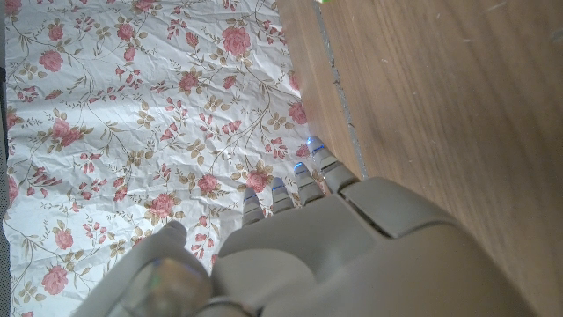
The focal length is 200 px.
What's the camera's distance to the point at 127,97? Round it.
56 centimetres.
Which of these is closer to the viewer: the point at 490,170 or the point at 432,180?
The point at 490,170.
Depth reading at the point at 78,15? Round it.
60 centimetres.
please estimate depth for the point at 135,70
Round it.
58 centimetres.
